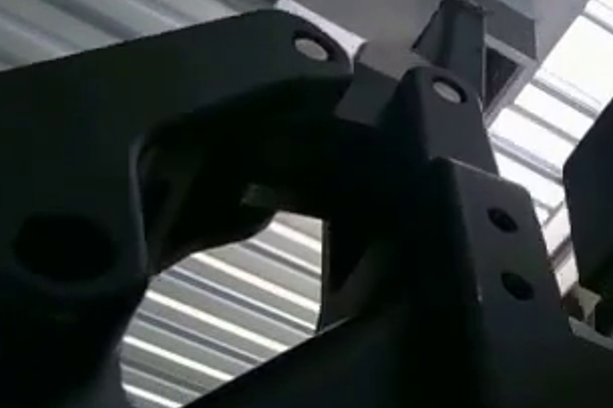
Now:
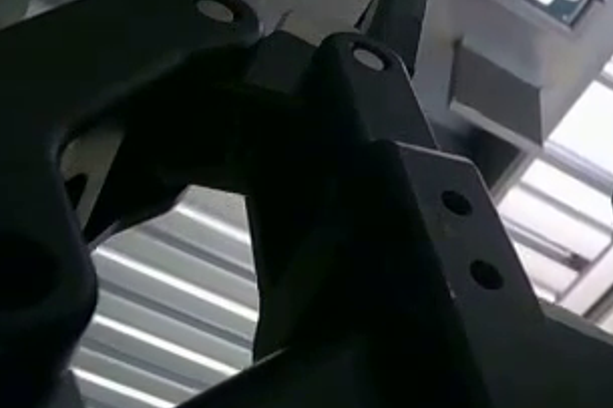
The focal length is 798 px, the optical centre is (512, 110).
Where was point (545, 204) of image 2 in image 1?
[535, 124]
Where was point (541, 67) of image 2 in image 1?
[536, 1]
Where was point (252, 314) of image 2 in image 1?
[284, 228]
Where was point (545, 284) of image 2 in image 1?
[539, 200]
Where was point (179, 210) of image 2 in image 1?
hidden
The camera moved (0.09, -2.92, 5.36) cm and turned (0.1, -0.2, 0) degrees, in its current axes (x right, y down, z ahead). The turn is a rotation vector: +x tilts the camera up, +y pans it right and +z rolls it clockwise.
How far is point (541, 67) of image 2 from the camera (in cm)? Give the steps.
In image 1: (536, 1)
Lens distortion: small
Without the rotation = (536, 1) rotated by (-0.1, 0.2, 0) degrees = (539, 2)
Shift in y = 2 − 67 = -65 px
Pixels from centre = 2 − 110 = -108 px
Depth = (focal length × move down − pixels from centre × move ahead) / shift = (798 × (-2.92) − (-108) × 5.36) / (-65) = (-2330.16 − (-578.88)) / (-65) = -1751.28 / (-65) = 26.9 cm
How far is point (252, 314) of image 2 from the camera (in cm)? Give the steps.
In image 1: (284, 228)
Lens distortion: small
Without the rotation = (284, 228) rotated by (-0.1, 0.2, 0) degrees = (287, 229)
Shift in y = 229 − 314 = -85 px
Pixels from centre = 229 − 110 = 119 px
Depth = (focal length × move down − pixels from centre × move ahead) / shift = (798 × (-2.92) − 119 × 5.36) / (-85) = (-2330.16 − 637.84) / (-85) = -2968 / (-85) = 34.9 cm
